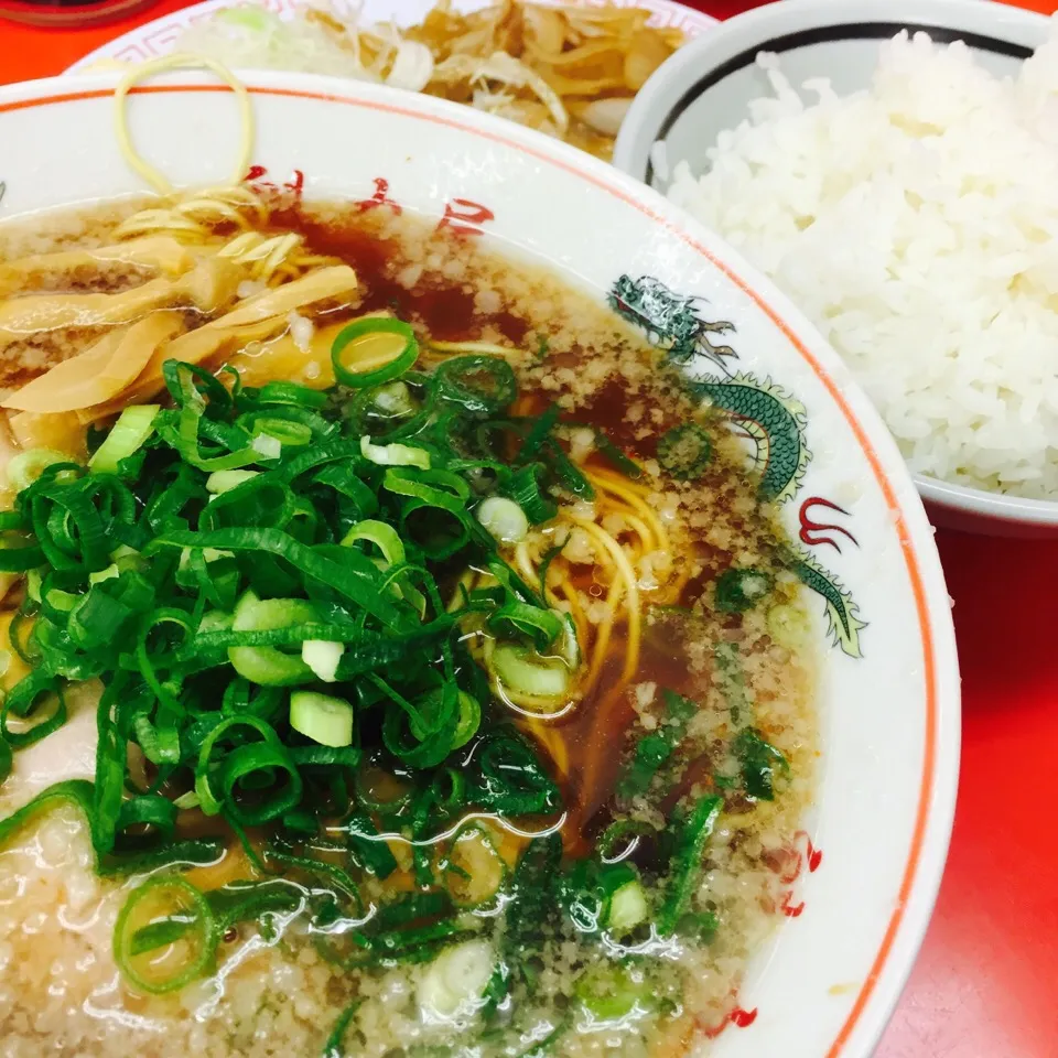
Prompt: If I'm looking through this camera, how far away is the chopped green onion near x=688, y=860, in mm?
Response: 188

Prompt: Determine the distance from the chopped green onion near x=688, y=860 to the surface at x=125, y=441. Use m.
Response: 0.098

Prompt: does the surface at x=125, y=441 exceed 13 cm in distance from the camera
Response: Yes

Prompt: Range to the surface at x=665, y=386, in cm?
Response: 22.2

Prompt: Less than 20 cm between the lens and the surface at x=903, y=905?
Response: Yes

